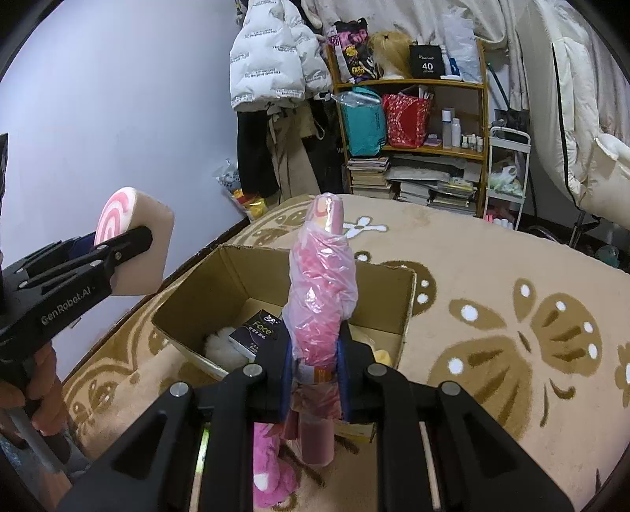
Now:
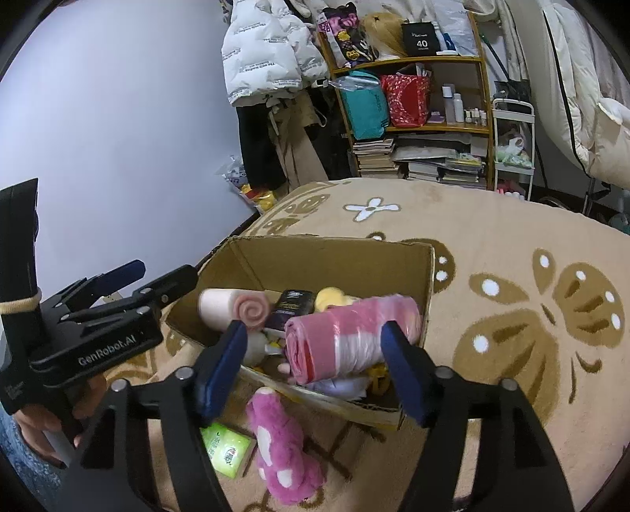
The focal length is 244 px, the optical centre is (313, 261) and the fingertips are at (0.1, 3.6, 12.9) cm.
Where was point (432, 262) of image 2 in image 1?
[413, 287]
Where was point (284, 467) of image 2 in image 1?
[261, 471]
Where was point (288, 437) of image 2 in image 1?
[265, 443]
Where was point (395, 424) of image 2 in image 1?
[368, 436]
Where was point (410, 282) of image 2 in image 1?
[390, 304]
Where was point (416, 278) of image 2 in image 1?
[397, 300]
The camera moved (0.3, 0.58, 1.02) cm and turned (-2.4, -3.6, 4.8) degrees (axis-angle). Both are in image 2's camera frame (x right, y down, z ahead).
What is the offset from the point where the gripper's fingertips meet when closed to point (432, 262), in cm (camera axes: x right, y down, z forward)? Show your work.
In image 1: (413, 287)
Lens distortion: small
With the camera's turn undone = (413, 287) rotated by (2.4, 3.6, -4.8) degrees = (433, 268)
Parallax in y = 268 - 262 = 6 px, too small to triangulate
Depth by eye ≈ 17.8 cm
Right of the camera ≈ 9.5 cm
Down from the camera ≈ 0.1 cm
Offset = (right, down, depth) - fingertips = (9.5, 0.1, 17.8) - (0.1, 3.6, 12.9) = (9.4, -3.5, 4.9) cm
Between the fingers? no
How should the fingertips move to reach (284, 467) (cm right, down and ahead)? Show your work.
In image 1: (261, 471)
Lens distortion: too large to triangulate
Depth by eye ≈ 14.1 cm
Right of the camera ≈ -2.3 cm
Down from the camera ≈ 16.4 cm
Offset = (right, down, depth) - fingertips = (-2.3, 16.4, 14.1) - (0.1, 3.6, 12.9) = (-2.4, 12.8, 1.2) cm
Between the fingers? no
